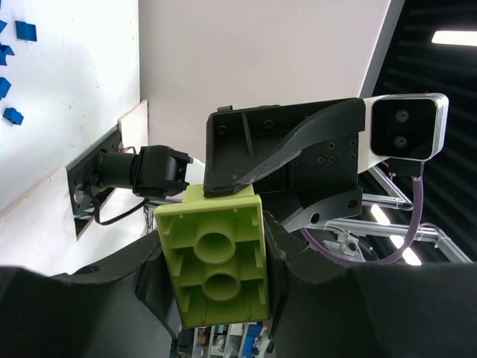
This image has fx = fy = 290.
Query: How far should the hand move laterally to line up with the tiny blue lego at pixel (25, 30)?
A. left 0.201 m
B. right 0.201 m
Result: A
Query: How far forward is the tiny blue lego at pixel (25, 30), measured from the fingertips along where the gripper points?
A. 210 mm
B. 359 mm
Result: A
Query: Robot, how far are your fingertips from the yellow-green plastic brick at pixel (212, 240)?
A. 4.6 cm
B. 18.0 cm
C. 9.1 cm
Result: A
